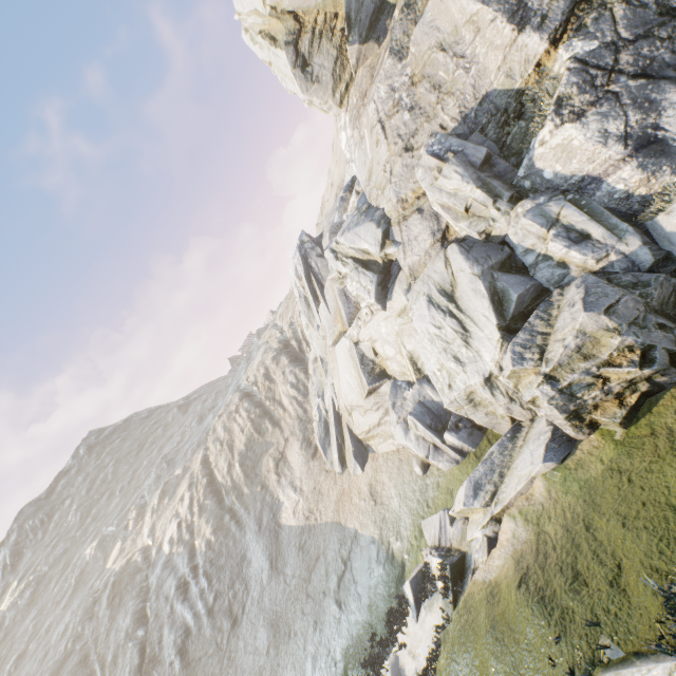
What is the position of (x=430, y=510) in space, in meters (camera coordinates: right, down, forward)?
(3.74, 7.00, 13.70)

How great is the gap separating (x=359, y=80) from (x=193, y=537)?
38.4 metres

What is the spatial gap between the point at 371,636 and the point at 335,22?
89.1ft

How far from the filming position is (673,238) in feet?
25.2

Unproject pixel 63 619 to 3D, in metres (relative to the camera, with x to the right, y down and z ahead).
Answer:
(-34.21, 35.13, 42.19)

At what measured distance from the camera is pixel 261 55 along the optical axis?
68.8ft

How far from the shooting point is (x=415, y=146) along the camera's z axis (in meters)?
14.1

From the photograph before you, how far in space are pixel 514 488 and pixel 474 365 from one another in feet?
12.3

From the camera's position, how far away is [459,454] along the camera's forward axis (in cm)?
1340

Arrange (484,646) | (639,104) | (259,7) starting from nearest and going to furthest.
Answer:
(484,646), (639,104), (259,7)

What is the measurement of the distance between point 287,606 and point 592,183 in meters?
24.3

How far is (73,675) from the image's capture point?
30.5 m

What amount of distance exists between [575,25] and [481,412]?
38.1ft

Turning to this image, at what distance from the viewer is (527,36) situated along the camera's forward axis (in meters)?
9.86

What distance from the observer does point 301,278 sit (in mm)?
26125

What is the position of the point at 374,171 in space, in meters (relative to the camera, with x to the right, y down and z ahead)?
(1.82, -8.31, 16.88)

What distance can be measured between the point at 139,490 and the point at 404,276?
6644 centimetres

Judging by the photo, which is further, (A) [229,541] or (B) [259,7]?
(A) [229,541]

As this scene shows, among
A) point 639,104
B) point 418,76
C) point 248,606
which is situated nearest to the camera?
point 639,104

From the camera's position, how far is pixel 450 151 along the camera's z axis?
452 inches

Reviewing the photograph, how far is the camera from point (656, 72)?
808 cm

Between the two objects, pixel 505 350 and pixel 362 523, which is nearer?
pixel 505 350

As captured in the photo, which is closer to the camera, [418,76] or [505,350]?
[505,350]
